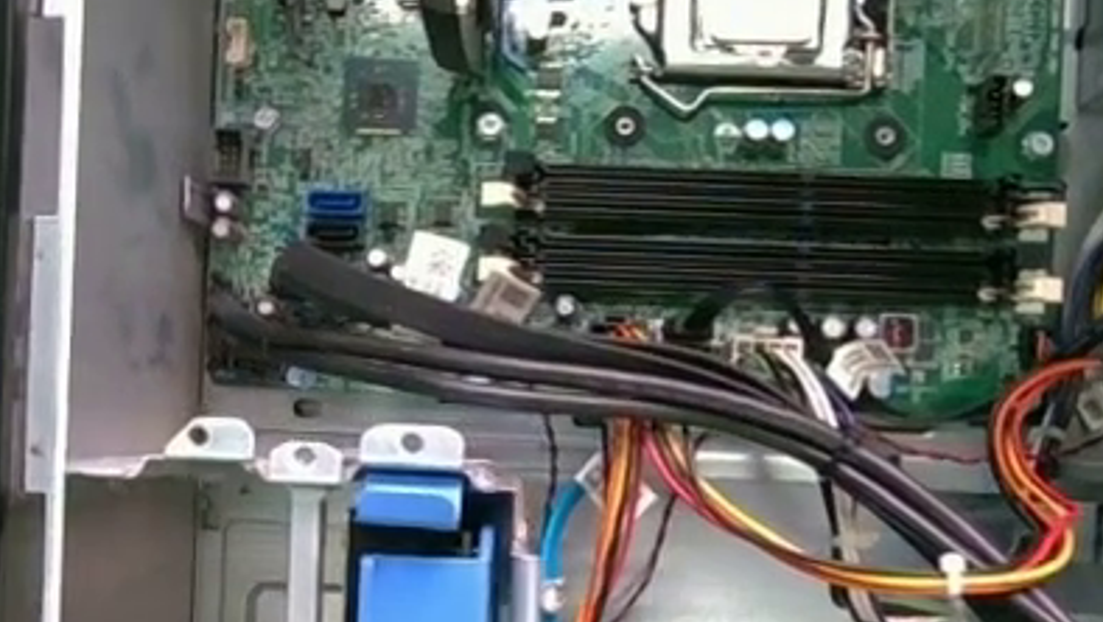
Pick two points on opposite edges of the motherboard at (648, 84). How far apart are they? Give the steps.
Real span ≈ 24.4 cm
Edges: (218, 70), (1060, 98)
Span in the image = sqrt((1060 - 218)^2 + (98 - 70)^2) = 842 px
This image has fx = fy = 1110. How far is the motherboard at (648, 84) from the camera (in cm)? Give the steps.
Distance = focal length * real span / span in the image = 1110 * 24.4 / 842 = 32.2 cm
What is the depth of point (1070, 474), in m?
0.291
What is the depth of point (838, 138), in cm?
31.8
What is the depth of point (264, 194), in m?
0.325
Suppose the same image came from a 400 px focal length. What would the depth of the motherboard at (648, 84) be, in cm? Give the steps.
Distance = focal length * real span / span in the image = 400 * 24.4 / 842 = 11.6 cm
